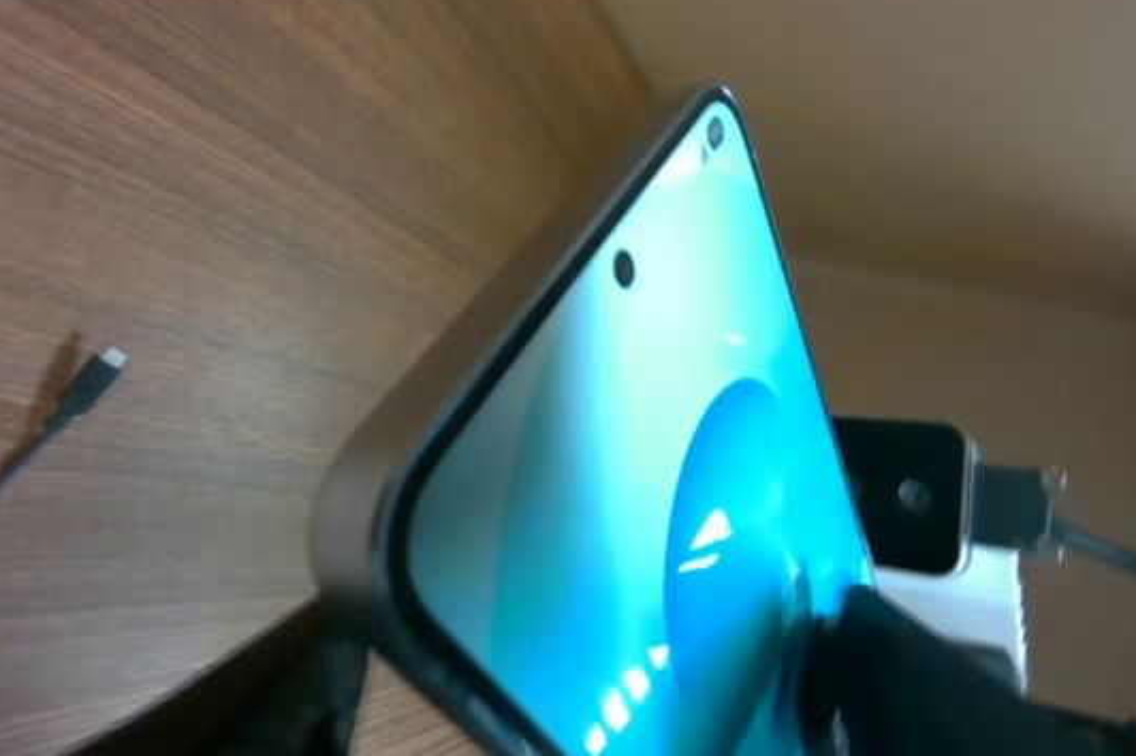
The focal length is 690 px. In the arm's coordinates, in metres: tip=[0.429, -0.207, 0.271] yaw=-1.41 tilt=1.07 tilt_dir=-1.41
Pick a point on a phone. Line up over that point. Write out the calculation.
Phone: at (654, 415)
Spot straight below the gripper: (605, 617)
Error right in the picture ≈ -0.006 m (measured parallel to the ground, though from here the point appears right of the landing spot)
Error up in the picture ≈ 0.036 m
Picture right, in the arm's axes = (cos(yaw), sin(yaw)) = (cos(-1.41), sin(-1.41)) = (0.160, -0.987)
Picture up, in the arm's axes = (-sin(yaw), cos(yaw)) = (0.987, 0.160)
Move = error right · picture right + error up · picture up = -0.006 · (0.160, -0.987) + 0.036 · (0.987, 0.160) = (0.035, 0.012) m
New position = tip + move = (0.429, -0.207) + (0.035, 0.012) = (0.464, -0.195) m
Distance to move = √(0.035² + 0.012²) = 0.037 m
Already lined up (within 0.02 m)? 0.037 ≥ 0.02, so no
